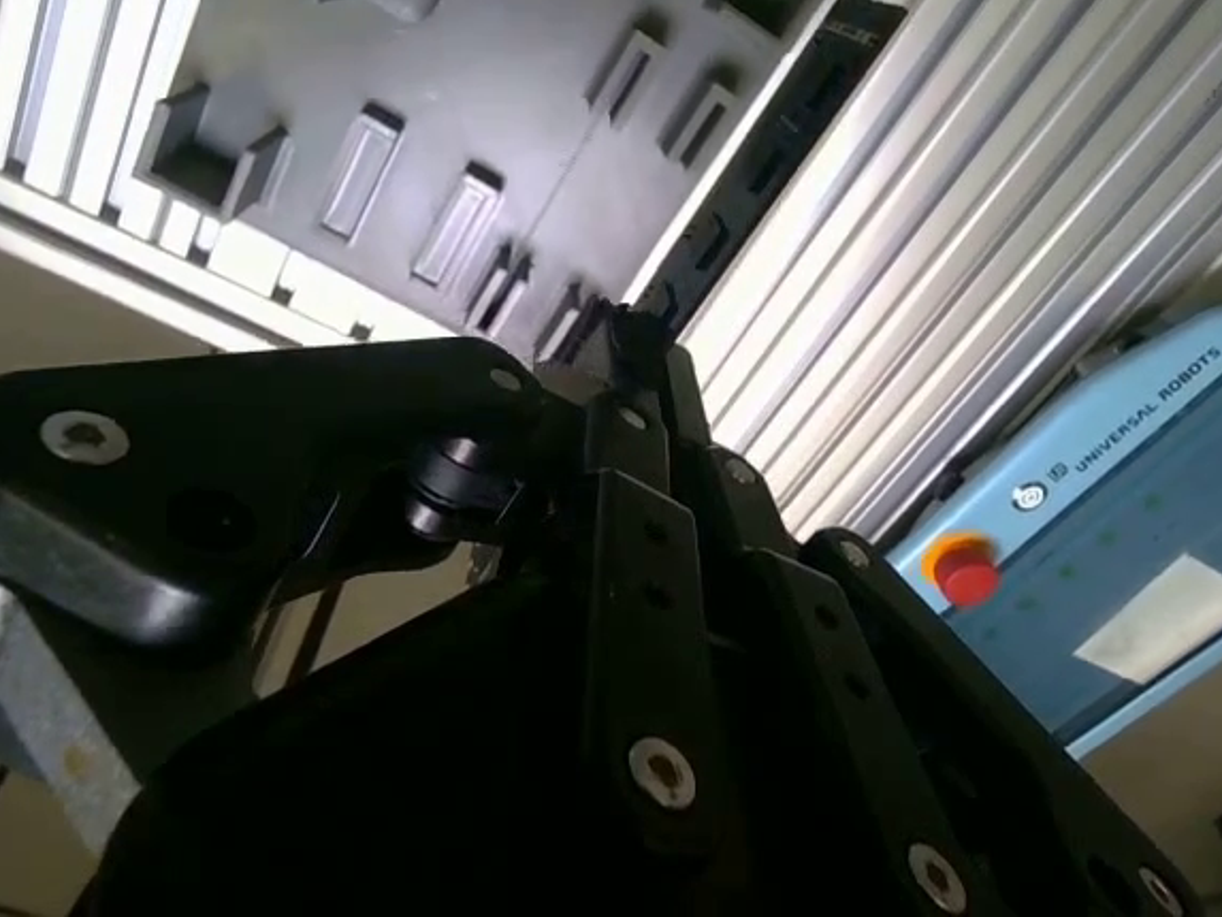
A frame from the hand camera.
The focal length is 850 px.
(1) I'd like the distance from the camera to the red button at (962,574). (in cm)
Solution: I'd estimate 41.0 cm.
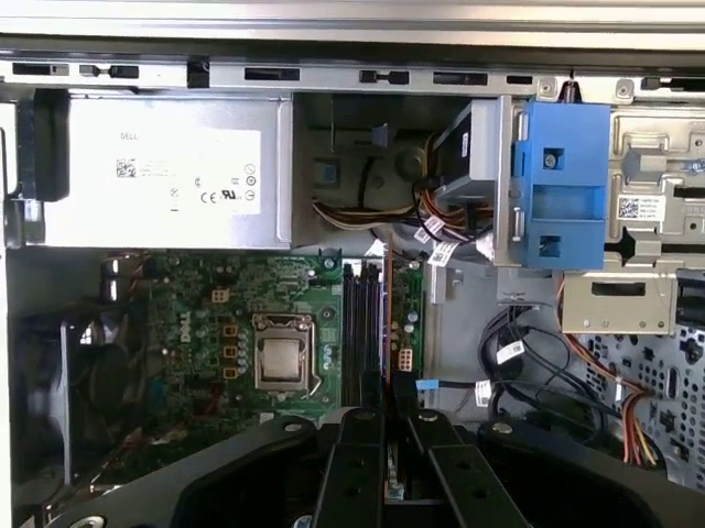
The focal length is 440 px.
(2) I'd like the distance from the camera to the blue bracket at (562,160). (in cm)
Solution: I'd estimate 21.6 cm.
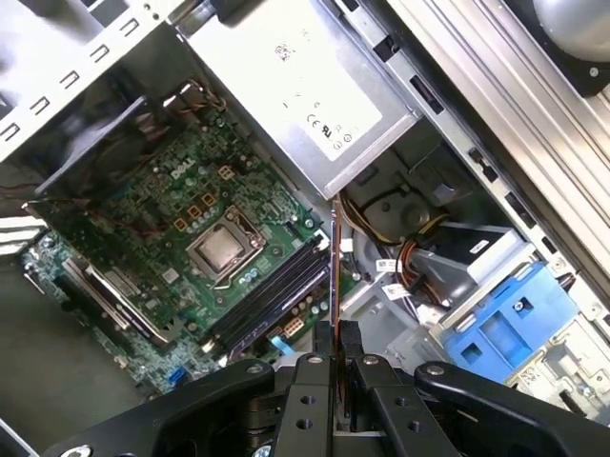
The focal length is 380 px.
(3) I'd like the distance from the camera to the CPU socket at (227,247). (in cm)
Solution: I'd estimate 37.1 cm.
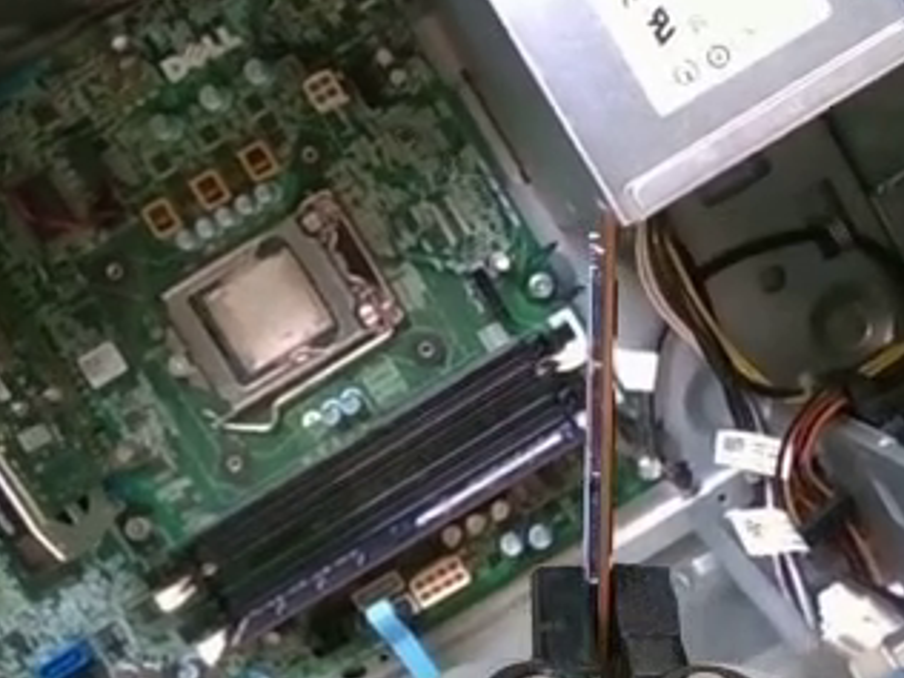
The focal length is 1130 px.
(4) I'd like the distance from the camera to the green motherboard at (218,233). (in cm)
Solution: I'd estimate 37.3 cm.
